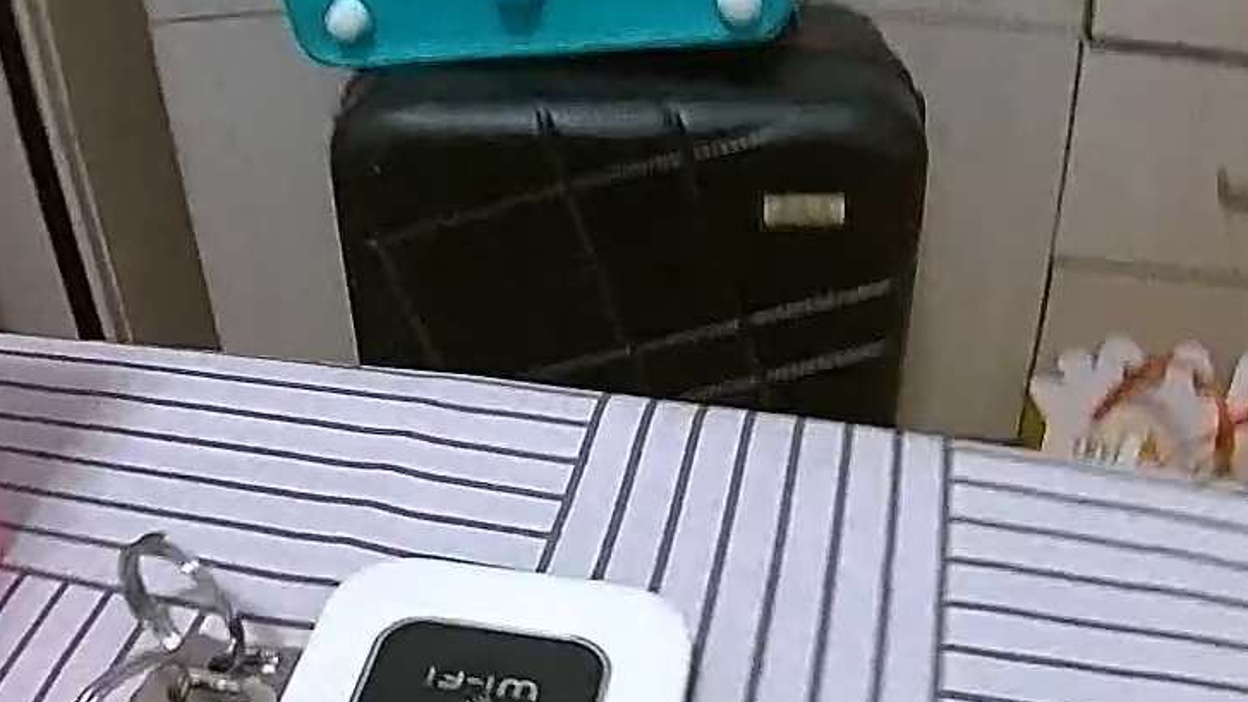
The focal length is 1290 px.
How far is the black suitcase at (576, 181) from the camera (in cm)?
76.5
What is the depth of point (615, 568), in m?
0.230
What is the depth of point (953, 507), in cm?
23.5
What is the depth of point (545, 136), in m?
0.703
